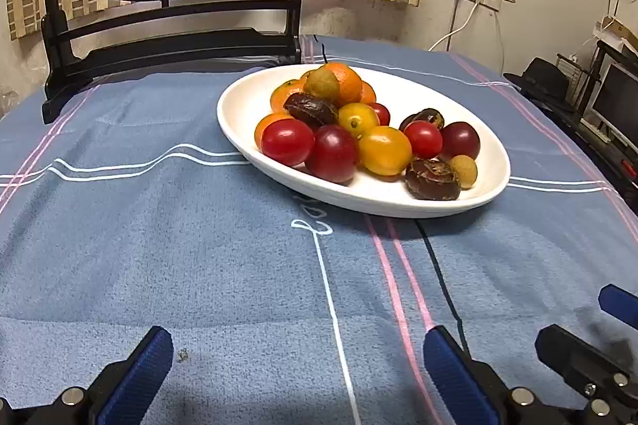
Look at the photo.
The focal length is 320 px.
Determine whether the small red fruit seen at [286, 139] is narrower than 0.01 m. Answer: nope
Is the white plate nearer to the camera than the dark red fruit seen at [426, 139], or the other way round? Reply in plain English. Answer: The dark red fruit sits closer.
